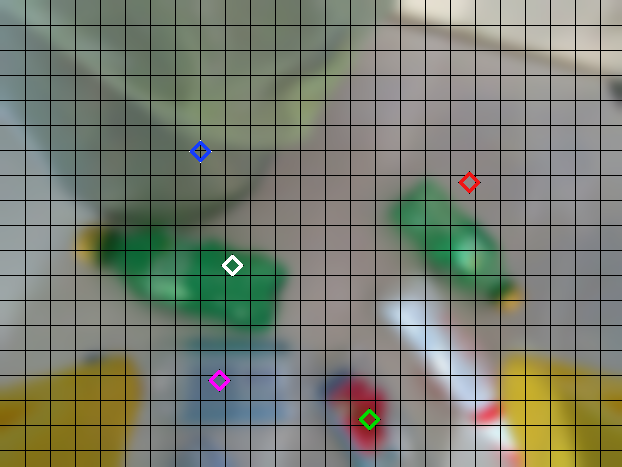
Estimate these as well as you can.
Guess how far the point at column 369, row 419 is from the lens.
The camera is 11.2 inches from the point at column 369, row 419.

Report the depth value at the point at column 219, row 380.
Roughly 10.2 inches.

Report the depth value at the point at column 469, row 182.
19.2 inches from the camera.

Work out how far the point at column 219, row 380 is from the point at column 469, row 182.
The distance is about 15.2 inches.

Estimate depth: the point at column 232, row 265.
Roughly 11.2 inches.

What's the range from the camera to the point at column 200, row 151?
About 8.7 inches.

